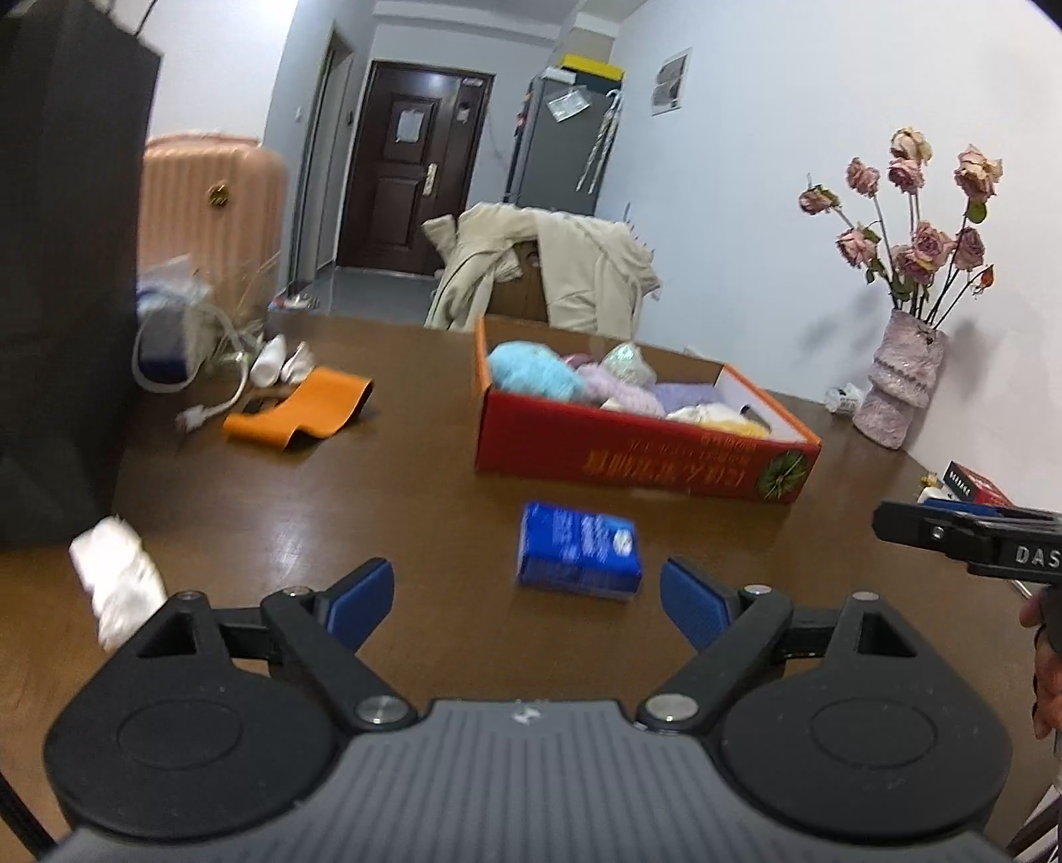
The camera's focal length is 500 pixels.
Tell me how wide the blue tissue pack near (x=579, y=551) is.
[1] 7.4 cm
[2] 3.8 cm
1
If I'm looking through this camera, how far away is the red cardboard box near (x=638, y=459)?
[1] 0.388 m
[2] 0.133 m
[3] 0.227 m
1
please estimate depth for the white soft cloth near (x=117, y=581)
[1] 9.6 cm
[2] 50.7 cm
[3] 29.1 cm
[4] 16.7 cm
4
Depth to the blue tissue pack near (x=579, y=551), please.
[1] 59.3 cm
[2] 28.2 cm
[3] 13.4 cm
2
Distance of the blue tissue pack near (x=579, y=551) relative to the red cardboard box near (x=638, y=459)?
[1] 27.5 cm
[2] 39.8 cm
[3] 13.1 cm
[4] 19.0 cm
3
